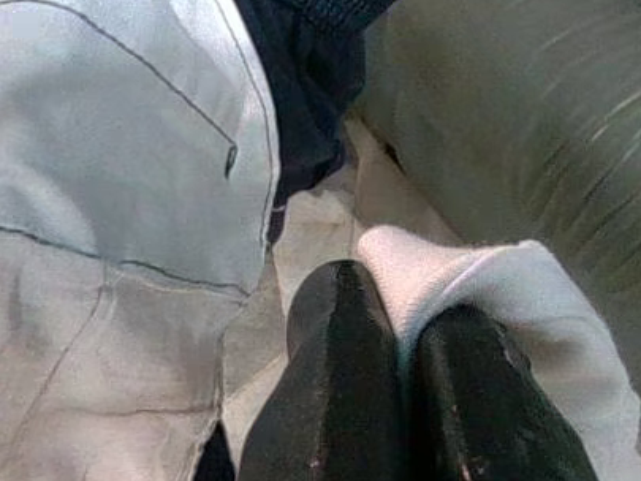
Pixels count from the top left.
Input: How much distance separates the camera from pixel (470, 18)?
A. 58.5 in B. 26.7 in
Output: B
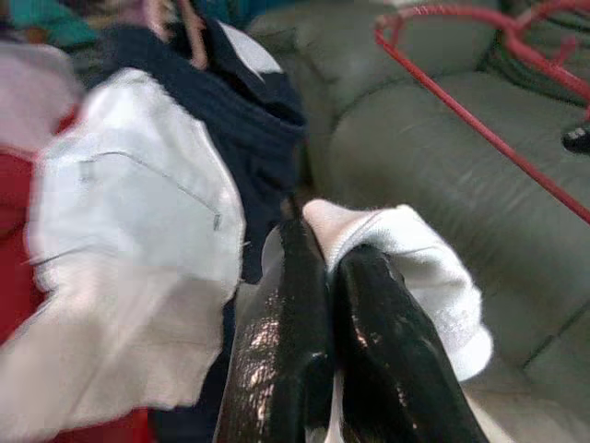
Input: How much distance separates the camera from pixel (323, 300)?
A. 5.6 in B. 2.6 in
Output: B
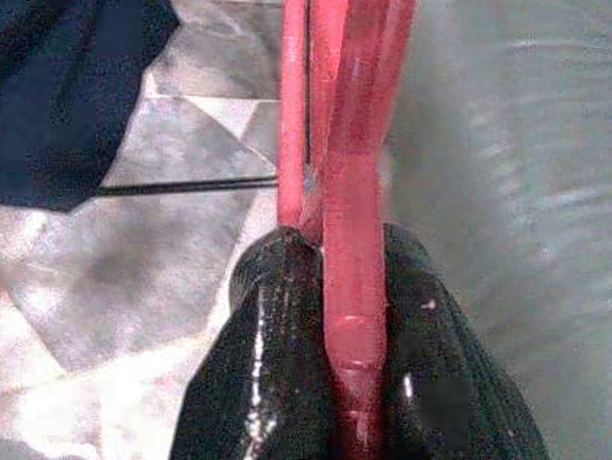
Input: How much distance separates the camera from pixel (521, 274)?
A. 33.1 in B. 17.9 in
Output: B
